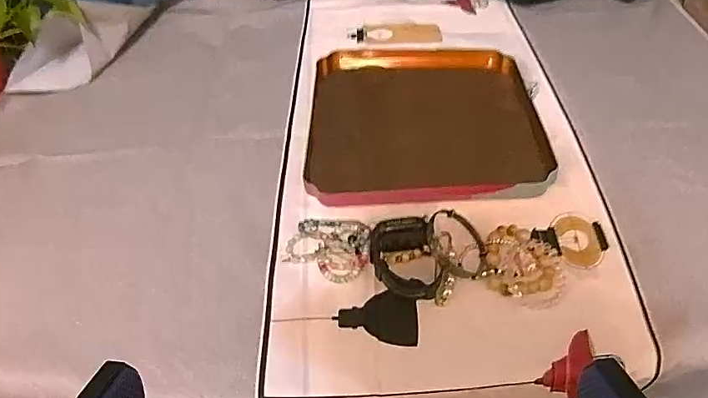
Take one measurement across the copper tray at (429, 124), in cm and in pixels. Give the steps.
Actual size ≈ 25.9 cm
Edges: (310, 129), (538, 119)
Size in pixels = √((538 − 310)² + (129 − 119)²) = 228 px
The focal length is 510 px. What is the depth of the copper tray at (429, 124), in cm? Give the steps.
Distance = focal length × actual size / size in pixels = 510 × 25.9 / 228 = 57.9 cm
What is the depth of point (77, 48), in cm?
68.7
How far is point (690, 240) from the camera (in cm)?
42.9
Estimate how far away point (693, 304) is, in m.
0.384
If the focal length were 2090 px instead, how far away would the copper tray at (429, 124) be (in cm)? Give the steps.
Distance = focal length × actual size / size in pixels = 2090 × 25.9 / 228 = 237.4 cm
